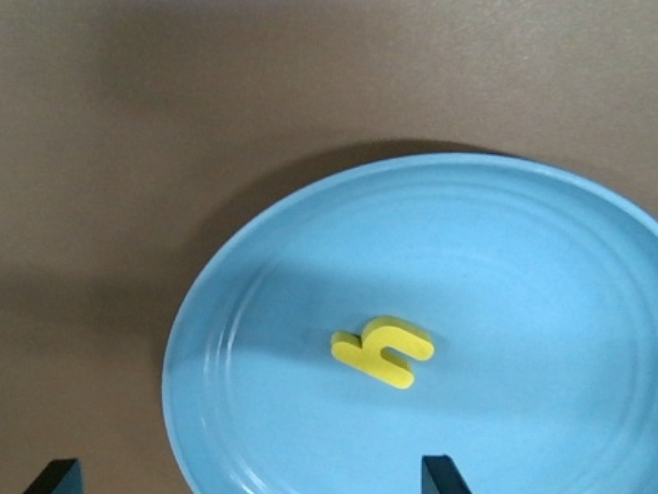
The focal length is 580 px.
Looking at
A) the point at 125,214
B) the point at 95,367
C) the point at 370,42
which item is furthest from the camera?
the point at 95,367

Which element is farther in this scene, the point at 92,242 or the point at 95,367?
the point at 95,367

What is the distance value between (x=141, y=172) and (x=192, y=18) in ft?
0.182

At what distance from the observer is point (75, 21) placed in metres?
0.183

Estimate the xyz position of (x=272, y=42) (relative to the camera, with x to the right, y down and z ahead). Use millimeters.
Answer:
(-18, -66, 184)

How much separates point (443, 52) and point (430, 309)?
0.089 metres

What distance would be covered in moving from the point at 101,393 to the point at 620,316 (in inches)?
8.09

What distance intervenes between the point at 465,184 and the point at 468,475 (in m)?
0.126

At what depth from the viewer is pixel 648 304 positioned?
204 millimetres

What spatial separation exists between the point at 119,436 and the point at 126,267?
83 millimetres

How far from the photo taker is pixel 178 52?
0.186 m

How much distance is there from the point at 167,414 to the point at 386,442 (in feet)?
0.295

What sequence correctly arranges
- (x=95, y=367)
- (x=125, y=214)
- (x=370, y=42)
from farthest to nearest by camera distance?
(x=95, y=367), (x=125, y=214), (x=370, y=42)

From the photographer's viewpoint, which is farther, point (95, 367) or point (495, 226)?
point (95, 367)

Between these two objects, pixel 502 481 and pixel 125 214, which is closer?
pixel 125 214

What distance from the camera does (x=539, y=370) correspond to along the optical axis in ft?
0.724

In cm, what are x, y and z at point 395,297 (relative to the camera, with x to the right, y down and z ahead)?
(2.4, 1.8, 21.1)

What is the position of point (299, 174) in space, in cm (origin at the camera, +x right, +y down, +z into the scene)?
(-1.1, -2.5, 20.0)

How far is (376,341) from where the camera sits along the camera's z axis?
210 millimetres

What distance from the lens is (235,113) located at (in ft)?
0.634

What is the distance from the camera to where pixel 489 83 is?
0.615 feet

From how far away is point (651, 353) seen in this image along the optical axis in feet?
0.696

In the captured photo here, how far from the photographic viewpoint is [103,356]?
23.1 centimetres
